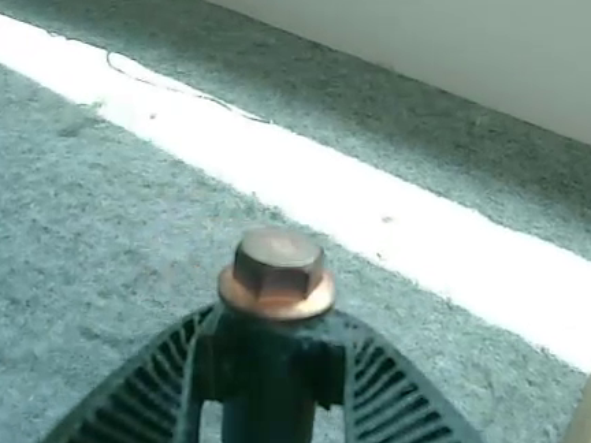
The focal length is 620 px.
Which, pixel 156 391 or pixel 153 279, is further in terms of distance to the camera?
pixel 153 279

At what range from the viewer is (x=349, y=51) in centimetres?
49.3

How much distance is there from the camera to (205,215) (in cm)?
31.8

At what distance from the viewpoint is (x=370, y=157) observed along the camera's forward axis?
1.253 ft

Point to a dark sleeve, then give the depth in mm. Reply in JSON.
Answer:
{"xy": [263, 406], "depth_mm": 113}

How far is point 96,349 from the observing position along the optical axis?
248 millimetres

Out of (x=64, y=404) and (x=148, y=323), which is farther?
(x=148, y=323)

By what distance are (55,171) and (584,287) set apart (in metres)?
0.28

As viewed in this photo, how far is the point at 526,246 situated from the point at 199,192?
18.0 cm

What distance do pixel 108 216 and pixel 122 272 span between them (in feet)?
0.13

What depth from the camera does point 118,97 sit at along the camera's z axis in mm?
394

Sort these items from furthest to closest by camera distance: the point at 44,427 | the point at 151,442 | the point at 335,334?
the point at 44,427
the point at 335,334
the point at 151,442

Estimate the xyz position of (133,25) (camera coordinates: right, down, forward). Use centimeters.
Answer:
(-12.6, -15.2, 47.8)

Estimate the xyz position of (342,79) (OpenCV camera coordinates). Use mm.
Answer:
(35, -106, 456)

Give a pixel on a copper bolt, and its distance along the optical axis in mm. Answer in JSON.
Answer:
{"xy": [274, 272], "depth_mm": 102}

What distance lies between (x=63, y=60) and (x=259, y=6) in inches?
6.83

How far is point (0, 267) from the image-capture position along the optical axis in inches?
10.75

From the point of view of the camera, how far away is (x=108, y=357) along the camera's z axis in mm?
245

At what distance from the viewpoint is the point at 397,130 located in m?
0.41
